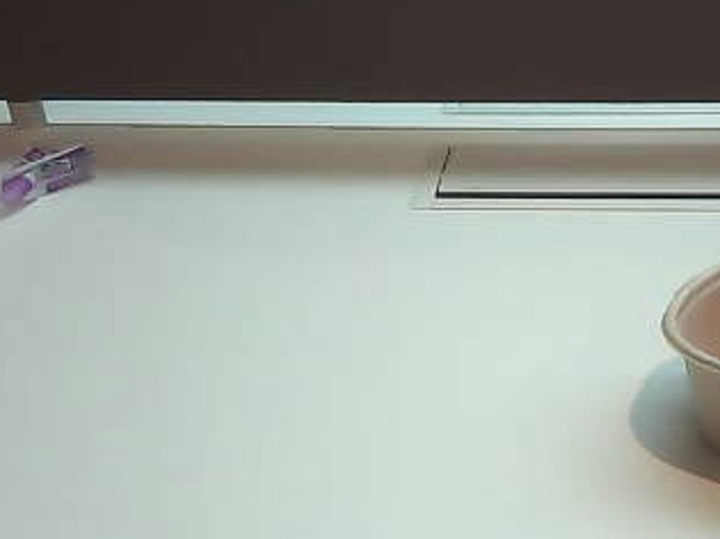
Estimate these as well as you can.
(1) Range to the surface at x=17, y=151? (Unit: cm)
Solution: 79.5 centimetres or so.
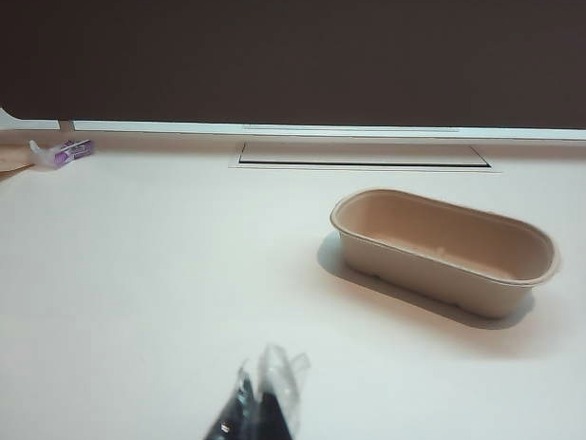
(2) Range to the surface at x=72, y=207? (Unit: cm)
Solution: 51.9 centimetres or so.
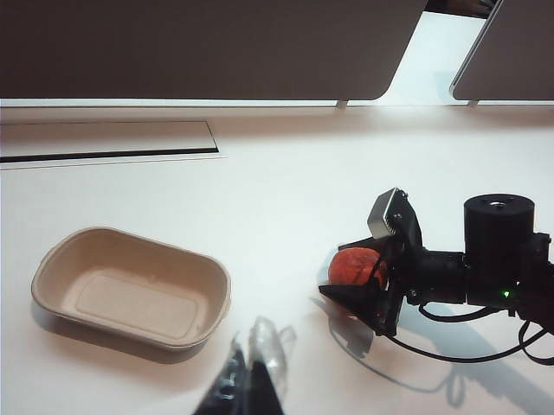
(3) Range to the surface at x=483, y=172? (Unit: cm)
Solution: 81.8 centimetres or so.
